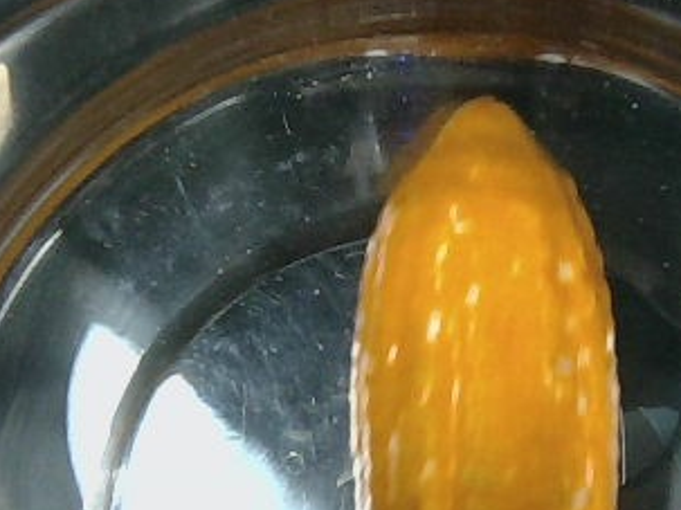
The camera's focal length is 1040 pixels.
- pixel 585,416 depth (from camera) (cm): 13.3
- pixel 614,421 depth estimate (cm): 13.9
- deeper of pixel 504,333 and pixel 385,57: pixel 385,57
- pixel 331,356 z distance from camera (cm): 19.8
- camera-to-pixel 171,448 distance (cm): 20.1
